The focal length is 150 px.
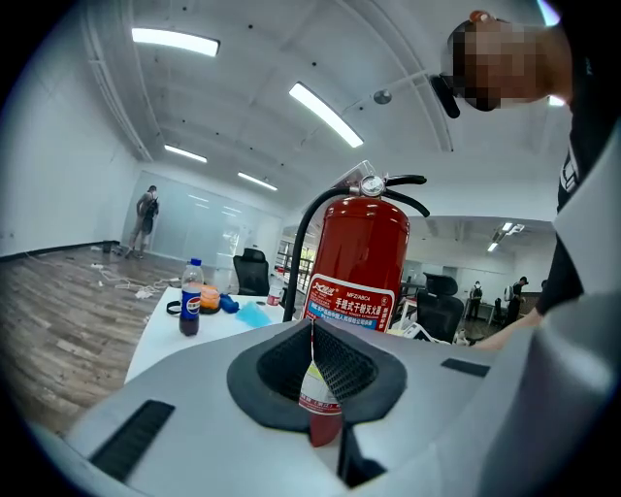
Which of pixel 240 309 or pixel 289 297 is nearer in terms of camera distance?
pixel 289 297

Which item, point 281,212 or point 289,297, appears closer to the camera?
point 289,297

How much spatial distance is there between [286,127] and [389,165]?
2384 mm

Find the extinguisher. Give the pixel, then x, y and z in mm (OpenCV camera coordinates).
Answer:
(358, 253), at (54, 7, 163)

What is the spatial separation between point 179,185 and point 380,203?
5.59 m

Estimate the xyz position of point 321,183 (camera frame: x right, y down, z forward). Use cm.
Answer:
(31.9, -200.0, 435.5)

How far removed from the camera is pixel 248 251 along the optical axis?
183.4 cm

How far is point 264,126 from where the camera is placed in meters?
2.72

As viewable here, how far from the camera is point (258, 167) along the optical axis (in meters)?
4.34

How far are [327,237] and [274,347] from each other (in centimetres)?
15.0

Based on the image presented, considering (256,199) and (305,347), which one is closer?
(305,347)

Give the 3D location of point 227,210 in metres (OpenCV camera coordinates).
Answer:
(-2.830, -1.275, 4.477)

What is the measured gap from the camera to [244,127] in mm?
2770

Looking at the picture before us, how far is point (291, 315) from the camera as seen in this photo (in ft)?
0.71

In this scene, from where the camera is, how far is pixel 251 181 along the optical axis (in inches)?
186.72

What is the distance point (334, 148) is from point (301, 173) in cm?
155.1

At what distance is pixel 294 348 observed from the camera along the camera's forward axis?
0.271ft

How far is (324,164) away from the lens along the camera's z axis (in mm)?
3702
